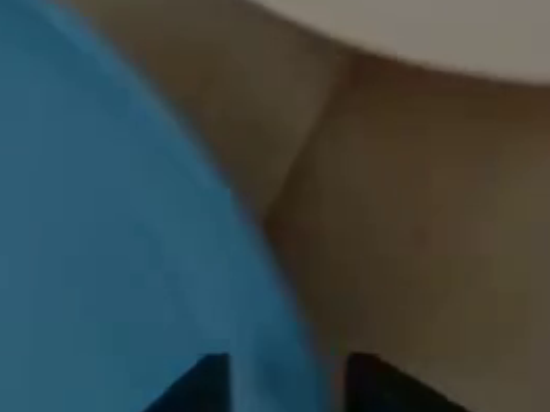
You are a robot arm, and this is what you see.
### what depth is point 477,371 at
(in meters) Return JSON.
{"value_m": 0.129}

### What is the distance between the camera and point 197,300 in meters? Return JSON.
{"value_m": 0.120}

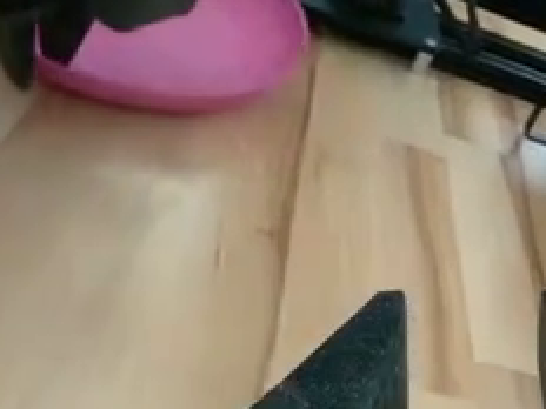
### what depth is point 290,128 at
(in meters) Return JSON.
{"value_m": 0.456}

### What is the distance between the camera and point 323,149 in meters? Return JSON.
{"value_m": 0.447}

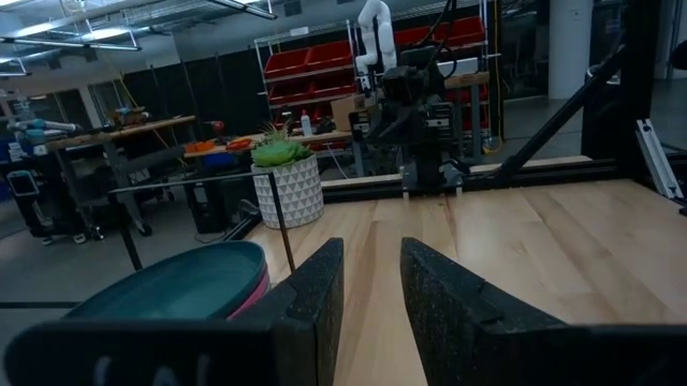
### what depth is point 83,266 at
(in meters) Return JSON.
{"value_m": 2.877}

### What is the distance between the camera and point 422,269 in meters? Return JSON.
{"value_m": 0.083}

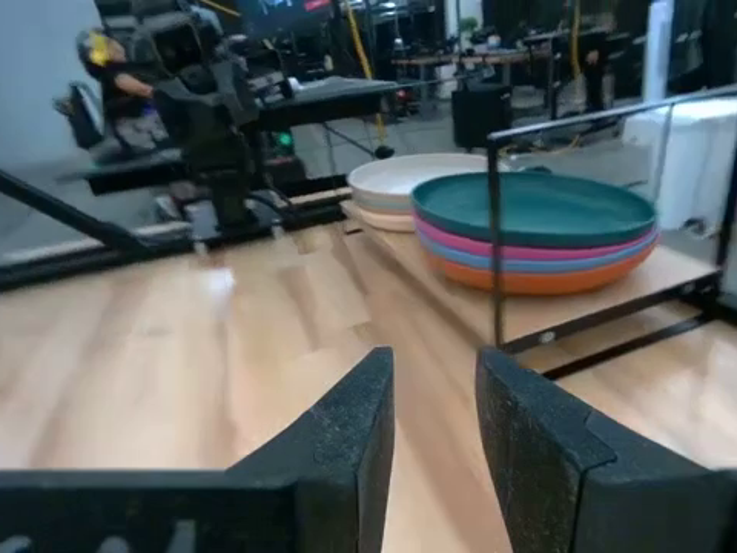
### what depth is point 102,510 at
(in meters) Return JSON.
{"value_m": 0.034}

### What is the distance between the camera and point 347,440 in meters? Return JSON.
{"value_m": 0.065}

